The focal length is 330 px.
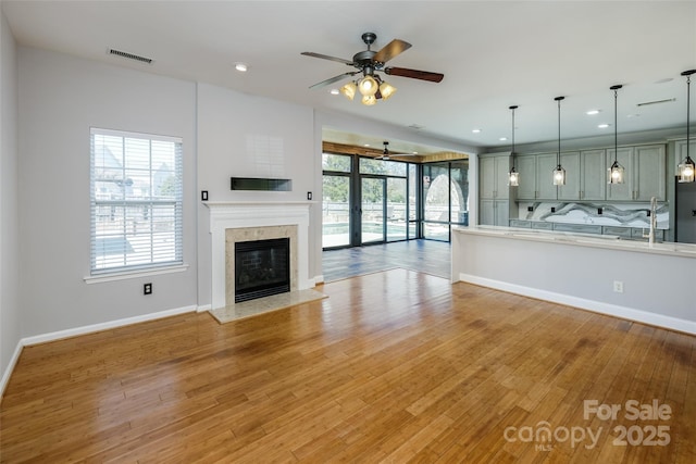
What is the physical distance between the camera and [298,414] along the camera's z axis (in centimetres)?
217

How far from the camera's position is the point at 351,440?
1939mm

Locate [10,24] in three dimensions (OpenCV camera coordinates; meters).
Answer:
(-2.71, -1.67, 2.68)

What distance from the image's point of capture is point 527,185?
8117mm

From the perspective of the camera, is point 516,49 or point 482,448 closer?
point 482,448

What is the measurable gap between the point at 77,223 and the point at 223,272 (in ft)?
5.15

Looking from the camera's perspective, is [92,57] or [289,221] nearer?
[92,57]

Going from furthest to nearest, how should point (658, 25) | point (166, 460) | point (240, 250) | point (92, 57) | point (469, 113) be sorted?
1. point (469, 113)
2. point (240, 250)
3. point (92, 57)
4. point (658, 25)
5. point (166, 460)

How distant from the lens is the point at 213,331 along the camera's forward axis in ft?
11.5

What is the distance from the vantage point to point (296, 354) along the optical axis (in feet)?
9.87

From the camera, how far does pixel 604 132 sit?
6.67 metres

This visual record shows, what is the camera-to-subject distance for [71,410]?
87.5 inches

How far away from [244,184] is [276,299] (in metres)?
1.63

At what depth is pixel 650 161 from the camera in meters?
6.30

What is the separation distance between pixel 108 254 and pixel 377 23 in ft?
11.4

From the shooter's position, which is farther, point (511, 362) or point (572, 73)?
point (572, 73)

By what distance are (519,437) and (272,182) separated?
13.0 feet

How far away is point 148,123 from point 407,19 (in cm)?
293

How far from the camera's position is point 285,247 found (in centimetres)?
491

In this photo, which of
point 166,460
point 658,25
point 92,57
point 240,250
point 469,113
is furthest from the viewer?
point 469,113

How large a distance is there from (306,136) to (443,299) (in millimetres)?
3087

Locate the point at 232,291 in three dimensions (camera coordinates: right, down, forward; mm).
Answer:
(-1513, 782, 4359)

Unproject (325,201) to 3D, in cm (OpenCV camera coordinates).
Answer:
(-58, -79, 866)
